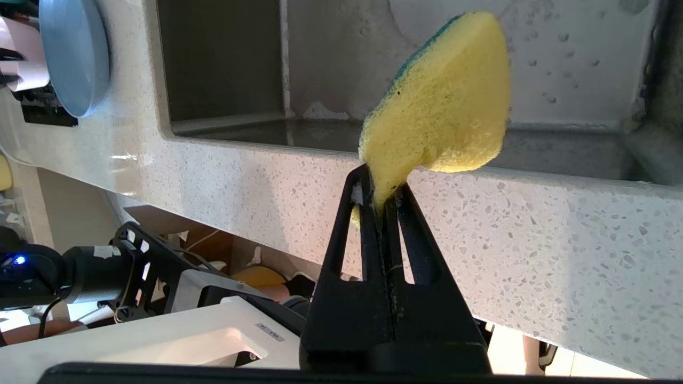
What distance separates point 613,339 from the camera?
7.34 inches

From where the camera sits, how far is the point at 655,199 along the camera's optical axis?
16.6 cm

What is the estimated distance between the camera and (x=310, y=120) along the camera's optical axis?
0.562m

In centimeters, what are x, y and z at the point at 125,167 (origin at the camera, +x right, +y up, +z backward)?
(-33.0, 3.5, -51.5)

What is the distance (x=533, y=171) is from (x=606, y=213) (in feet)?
0.141

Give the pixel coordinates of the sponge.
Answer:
[443,101]

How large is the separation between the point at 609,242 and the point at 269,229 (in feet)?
0.879

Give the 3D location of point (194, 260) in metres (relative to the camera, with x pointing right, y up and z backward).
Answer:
(-0.232, -0.108, -0.531)

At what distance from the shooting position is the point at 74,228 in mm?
2627

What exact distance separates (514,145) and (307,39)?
1.245 ft

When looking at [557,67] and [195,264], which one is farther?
[195,264]

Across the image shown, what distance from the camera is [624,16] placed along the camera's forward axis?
315mm

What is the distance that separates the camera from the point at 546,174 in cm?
20.0

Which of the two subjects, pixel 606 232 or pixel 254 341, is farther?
pixel 254 341

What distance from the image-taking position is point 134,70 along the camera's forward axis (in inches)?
17.48

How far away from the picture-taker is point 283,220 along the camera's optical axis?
326 millimetres

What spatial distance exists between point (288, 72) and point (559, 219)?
19.18 inches

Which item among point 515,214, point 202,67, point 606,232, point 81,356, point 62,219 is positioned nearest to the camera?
point 606,232
